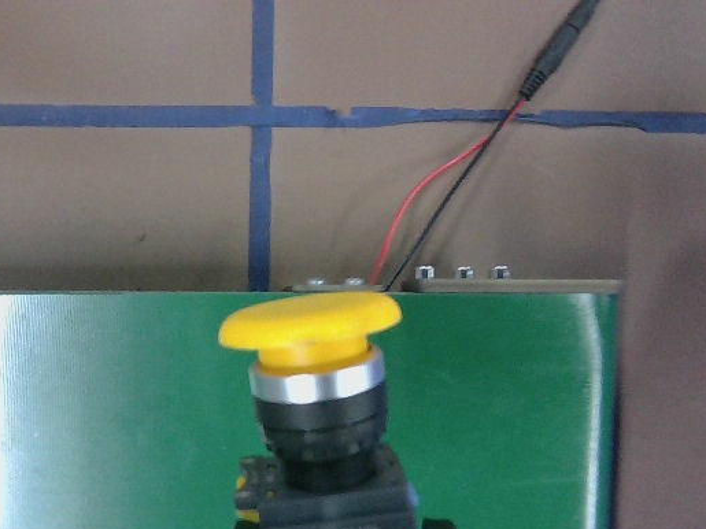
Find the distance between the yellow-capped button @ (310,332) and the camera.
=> 14.0 cm.
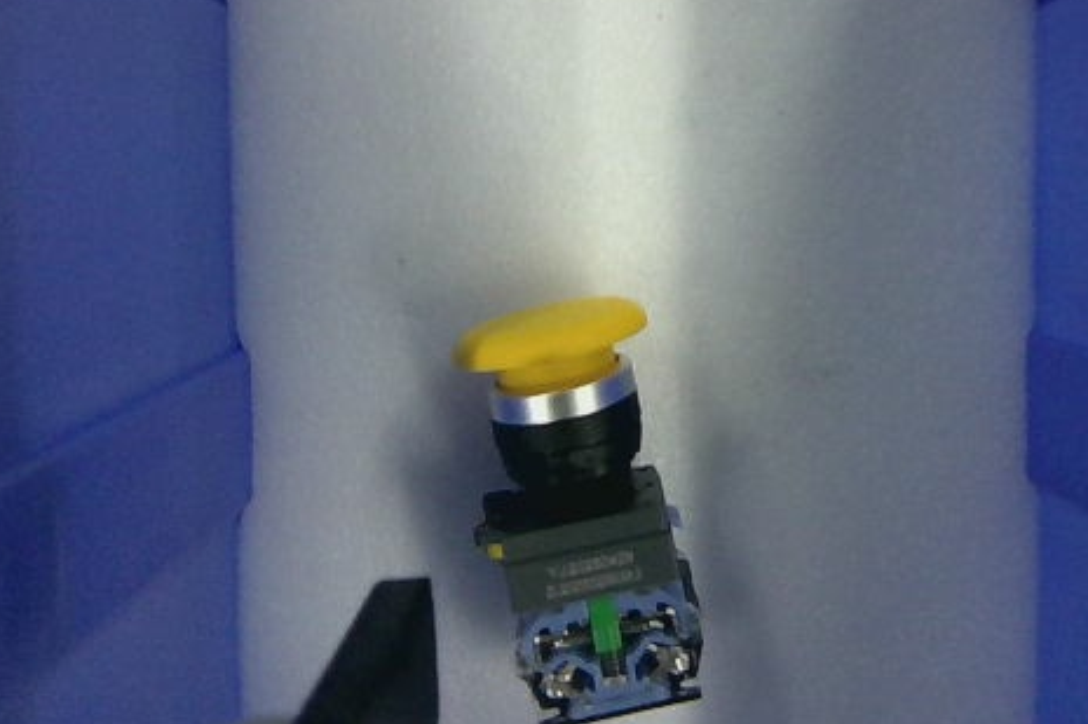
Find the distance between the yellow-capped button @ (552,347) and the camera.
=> 21.3 cm.
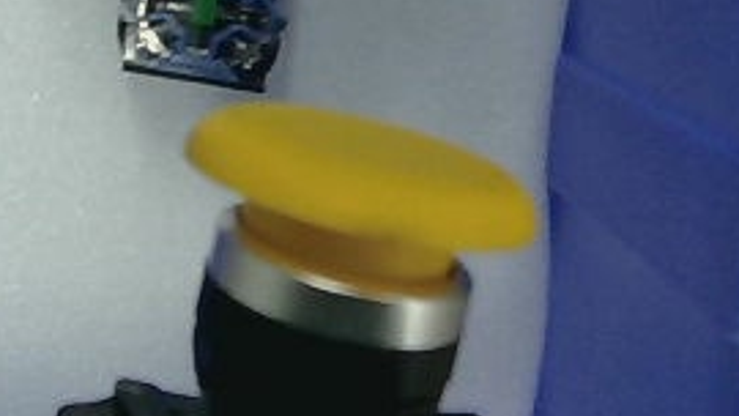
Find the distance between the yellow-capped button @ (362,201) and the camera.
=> 14.4 cm.
